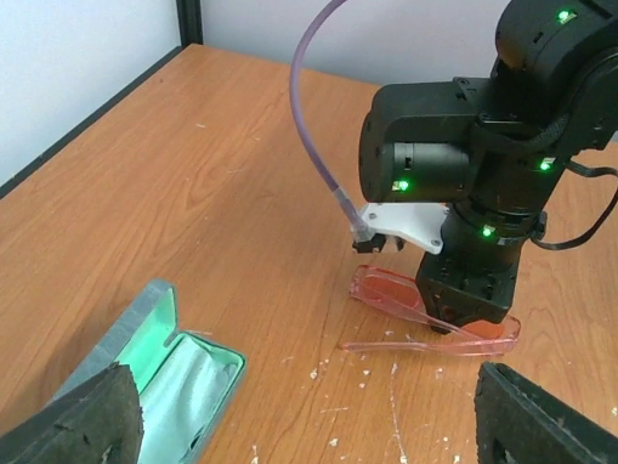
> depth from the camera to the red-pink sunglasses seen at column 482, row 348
approximately 415mm
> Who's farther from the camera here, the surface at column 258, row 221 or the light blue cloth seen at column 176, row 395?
the surface at column 258, row 221
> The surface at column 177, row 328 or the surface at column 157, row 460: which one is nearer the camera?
the surface at column 157, row 460
